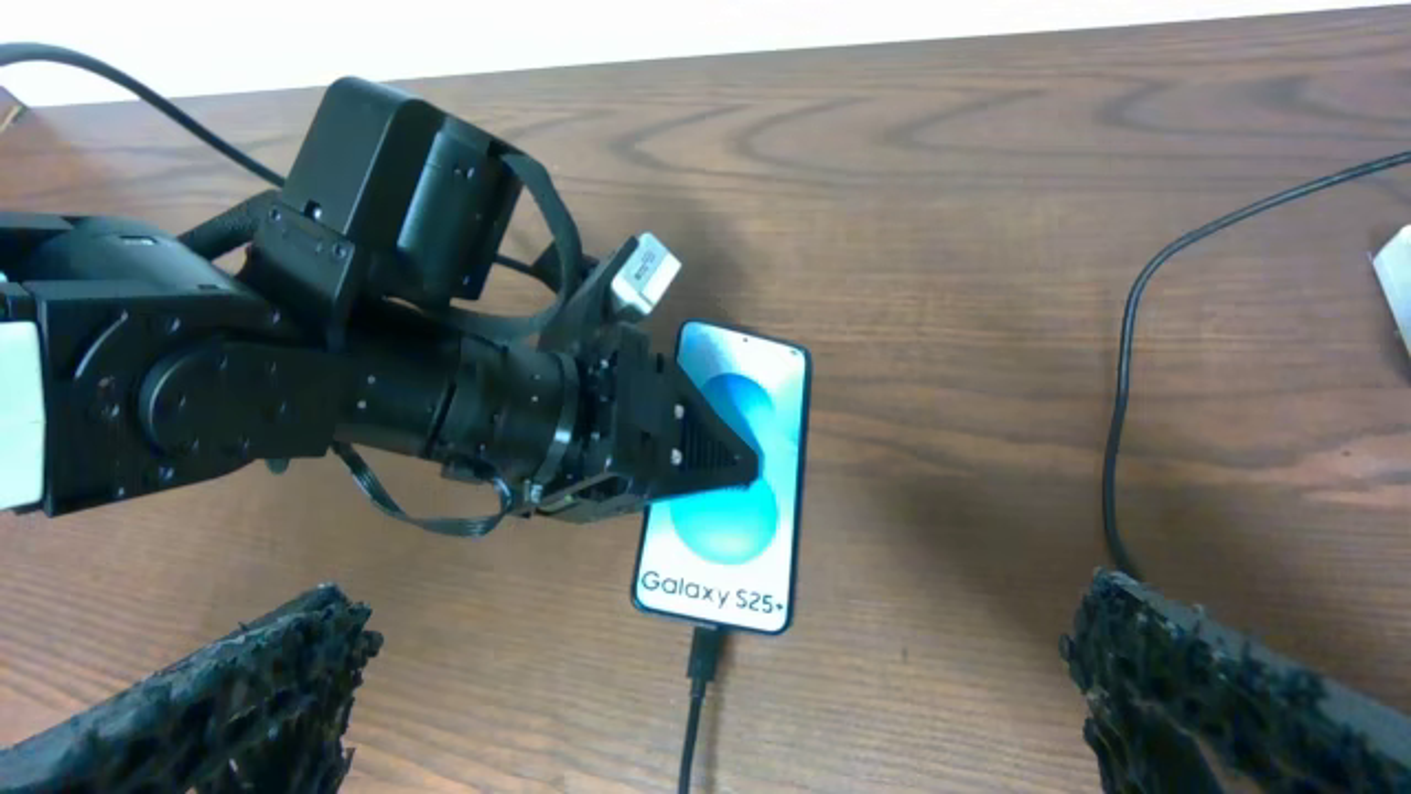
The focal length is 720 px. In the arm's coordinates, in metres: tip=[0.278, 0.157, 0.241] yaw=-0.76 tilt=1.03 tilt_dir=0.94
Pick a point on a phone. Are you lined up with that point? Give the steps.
Phone: at (717, 552)
Spot straight below the gripper: below the image
Error right in the image ~ -0.041 m
Error up in the image ~ 0.104 m
Image right, in the arm's axes = (cos(yaw), sin(yaw)) = (cos(-0.76), sin(-0.76)) = (0.725, -0.689)
Image up, in the arm's axes = (-sin(yaw), cos(yaw)) = (0.689, 0.725)
Move = error right * image right + error up * image up = -0.041 * (0.725, -0.689) + 0.104 * (0.689, 0.725) = (0.042, 0.104) m
Target = tip + move = (0.278, 0.157) + (0.042, 0.104) = (0.320, 0.261) m
Distance to move = sqrt(0.042**2 + 0.104**2) = 0.112 m
Lined up (within 0.02 m)? 0.112 >= 0.02, so no
